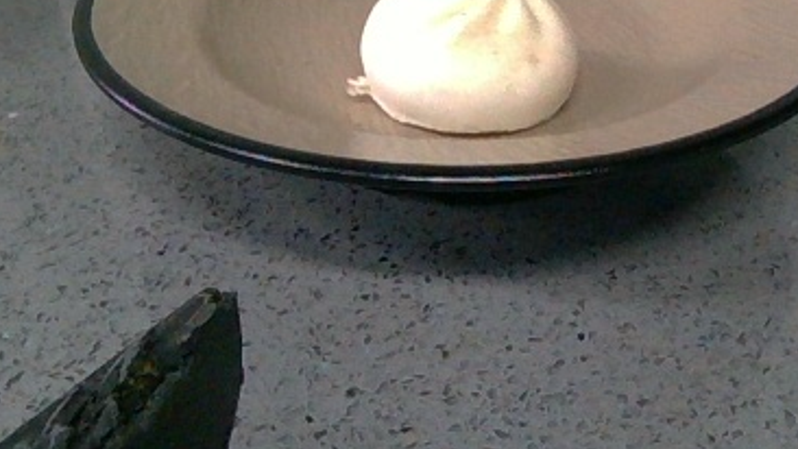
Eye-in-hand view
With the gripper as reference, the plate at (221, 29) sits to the left.
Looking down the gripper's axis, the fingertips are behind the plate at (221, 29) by 16.0 cm.
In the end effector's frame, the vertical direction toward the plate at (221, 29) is down.
